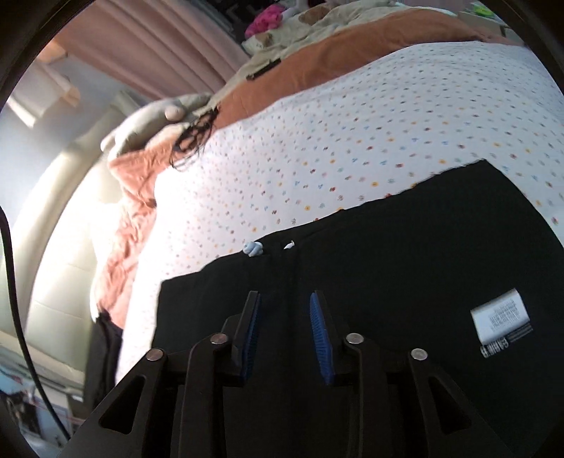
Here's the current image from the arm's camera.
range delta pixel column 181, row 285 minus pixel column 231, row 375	9 in.
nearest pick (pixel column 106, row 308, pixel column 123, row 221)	Pixel column 106, row 308.
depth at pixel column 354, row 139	11 in.
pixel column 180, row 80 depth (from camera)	37 in.
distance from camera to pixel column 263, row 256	9 in.
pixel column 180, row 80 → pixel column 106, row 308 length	50 in.
